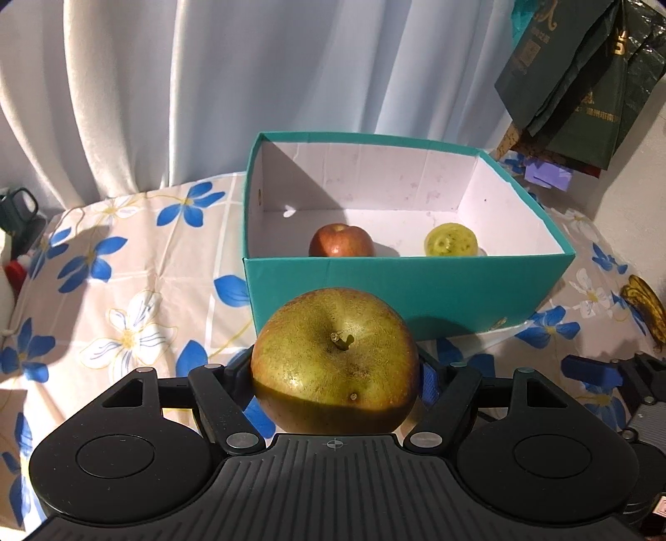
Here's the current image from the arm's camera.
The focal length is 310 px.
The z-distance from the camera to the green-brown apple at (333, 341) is 0.11 meters.
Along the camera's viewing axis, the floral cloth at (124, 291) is 0.27 meters out.
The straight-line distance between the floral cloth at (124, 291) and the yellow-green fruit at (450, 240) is 0.34 meters.
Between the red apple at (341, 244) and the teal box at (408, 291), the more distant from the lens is the red apple.
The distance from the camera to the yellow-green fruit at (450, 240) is 0.30 meters.
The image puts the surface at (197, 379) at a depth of 0.09 meters.
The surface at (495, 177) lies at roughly 0.34 meters from the camera.
